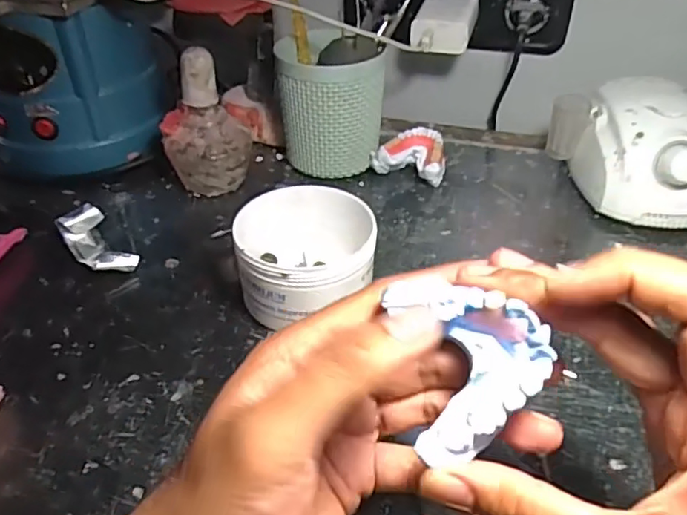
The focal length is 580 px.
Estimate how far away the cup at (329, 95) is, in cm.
52.6
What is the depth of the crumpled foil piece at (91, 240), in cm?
43.7
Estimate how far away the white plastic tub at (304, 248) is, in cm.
39.5
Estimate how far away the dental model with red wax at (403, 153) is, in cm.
53.9
